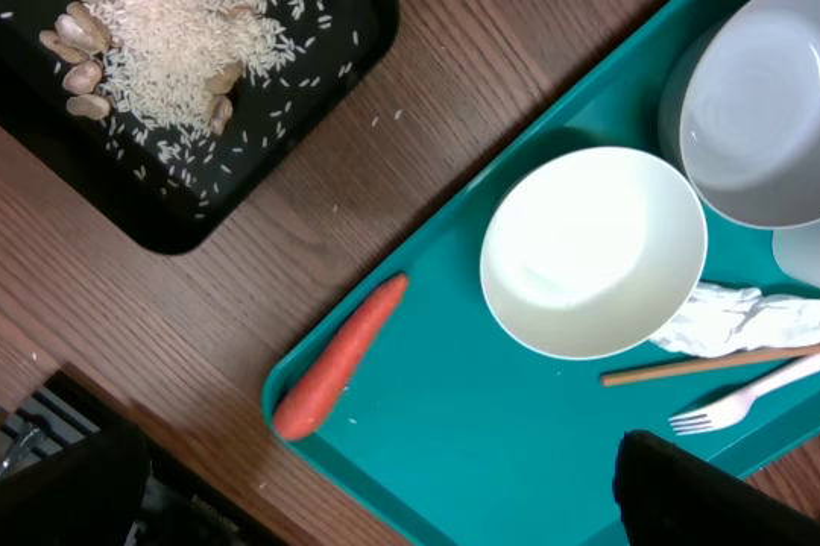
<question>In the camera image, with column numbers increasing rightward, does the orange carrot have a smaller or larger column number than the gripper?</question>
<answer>smaller</answer>
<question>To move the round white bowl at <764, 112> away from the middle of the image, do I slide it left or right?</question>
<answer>right</answer>
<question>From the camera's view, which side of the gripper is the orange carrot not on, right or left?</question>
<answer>right</answer>
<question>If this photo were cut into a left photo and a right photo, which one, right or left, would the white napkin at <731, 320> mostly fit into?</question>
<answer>right</answer>
